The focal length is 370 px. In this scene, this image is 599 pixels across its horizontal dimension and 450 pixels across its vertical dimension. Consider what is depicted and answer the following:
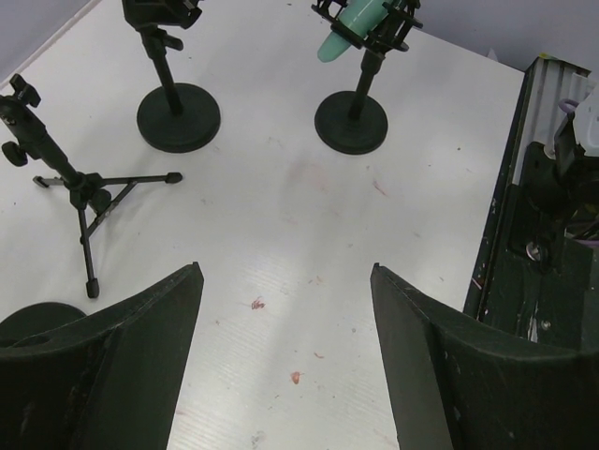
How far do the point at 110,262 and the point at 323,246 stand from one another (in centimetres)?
26.0

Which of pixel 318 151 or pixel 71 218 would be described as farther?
pixel 318 151

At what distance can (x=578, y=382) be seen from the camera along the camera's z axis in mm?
44

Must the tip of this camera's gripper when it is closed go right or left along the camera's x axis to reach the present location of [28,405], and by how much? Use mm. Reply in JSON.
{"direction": "left", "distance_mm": 37}

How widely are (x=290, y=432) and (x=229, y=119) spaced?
41.7cm

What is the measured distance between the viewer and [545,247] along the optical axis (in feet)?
1.607

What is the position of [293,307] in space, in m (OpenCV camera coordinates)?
(-0.010, 0.093, 0.438)

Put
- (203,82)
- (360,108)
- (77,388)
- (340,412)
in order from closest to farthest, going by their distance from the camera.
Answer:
(77,388) → (340,412) → (360,108) → (203,82)

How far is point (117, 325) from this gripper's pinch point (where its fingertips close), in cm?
7.3

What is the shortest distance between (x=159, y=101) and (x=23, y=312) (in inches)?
12.40

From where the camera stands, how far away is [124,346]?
0.283 feet

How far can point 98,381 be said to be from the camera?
76mm

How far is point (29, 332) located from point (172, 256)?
0.164m

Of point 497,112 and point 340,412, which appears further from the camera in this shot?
point 497,112

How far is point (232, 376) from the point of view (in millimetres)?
401

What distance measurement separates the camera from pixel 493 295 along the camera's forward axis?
46.9cm

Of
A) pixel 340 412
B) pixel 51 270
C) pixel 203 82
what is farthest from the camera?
pixel 203 82

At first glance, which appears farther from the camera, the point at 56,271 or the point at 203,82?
the point at 203,82

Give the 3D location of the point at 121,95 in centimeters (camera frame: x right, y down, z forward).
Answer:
(-26.8, -19.8, 53.8)

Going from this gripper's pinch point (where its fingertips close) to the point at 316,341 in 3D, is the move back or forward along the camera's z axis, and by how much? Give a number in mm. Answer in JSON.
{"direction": "forward", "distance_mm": 276}

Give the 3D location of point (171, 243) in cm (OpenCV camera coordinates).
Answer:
(-16.2, 1.7, 45.5)

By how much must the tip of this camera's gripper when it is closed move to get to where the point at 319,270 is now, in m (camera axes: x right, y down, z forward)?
(0.028, 0.032, 0.310)

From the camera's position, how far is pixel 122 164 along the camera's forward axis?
49.1cm

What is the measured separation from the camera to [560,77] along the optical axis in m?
0.643

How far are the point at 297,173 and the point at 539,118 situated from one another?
422 mm

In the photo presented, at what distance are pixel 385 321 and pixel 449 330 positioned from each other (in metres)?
0.047

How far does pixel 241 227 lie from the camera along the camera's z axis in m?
0.472
